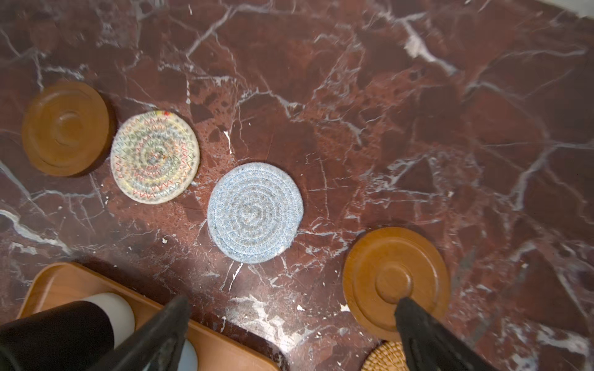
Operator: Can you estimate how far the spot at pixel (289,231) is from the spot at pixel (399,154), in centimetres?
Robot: 14.9 centimetres.
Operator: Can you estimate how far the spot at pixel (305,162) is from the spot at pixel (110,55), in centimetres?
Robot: 27.9 centimetres.
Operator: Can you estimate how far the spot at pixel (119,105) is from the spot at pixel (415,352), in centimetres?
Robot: 35.2 centimetres.
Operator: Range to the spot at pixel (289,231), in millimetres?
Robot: 232 millimetres.
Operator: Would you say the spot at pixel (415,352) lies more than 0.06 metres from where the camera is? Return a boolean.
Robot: True
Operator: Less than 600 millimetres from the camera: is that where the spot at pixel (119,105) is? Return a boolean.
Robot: True
